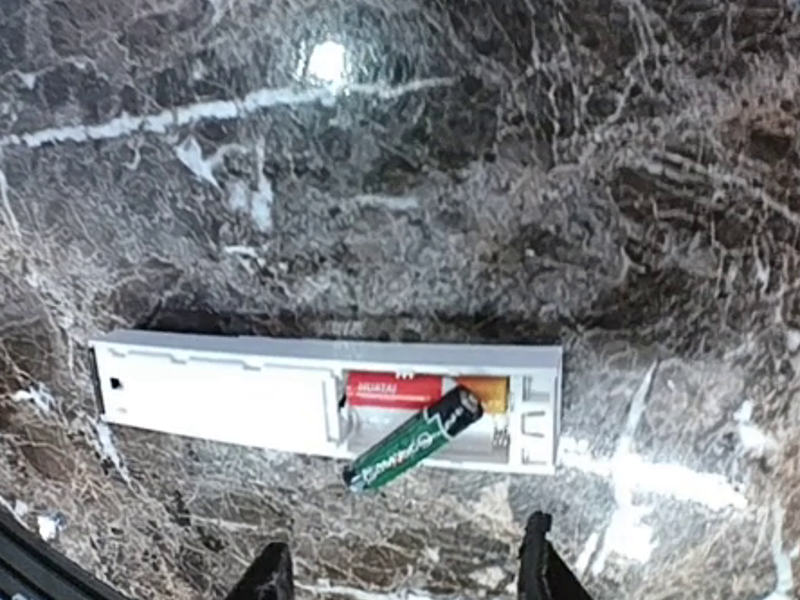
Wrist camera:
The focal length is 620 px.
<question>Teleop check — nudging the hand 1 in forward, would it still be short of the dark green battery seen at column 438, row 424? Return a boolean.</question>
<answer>true</answer>
